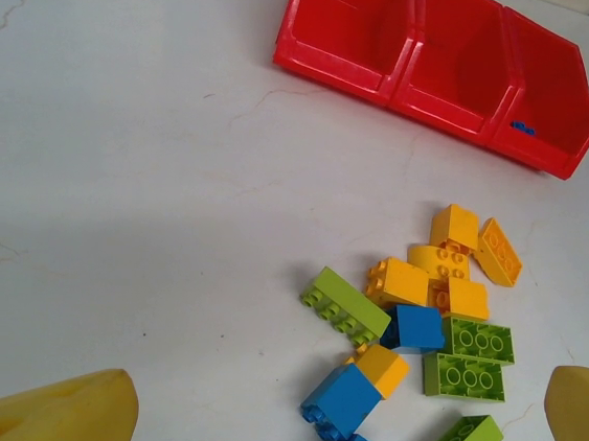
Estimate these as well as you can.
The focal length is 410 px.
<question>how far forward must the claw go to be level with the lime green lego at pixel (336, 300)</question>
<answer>17.9 cm</answer>
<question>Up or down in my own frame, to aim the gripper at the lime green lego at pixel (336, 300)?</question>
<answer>down</answer>
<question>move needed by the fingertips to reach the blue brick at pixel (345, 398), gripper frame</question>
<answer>right: 0.6 cm; down: 14.1 cm; forward: 12.8 cm</answer>
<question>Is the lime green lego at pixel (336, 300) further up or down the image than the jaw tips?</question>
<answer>up</answer>
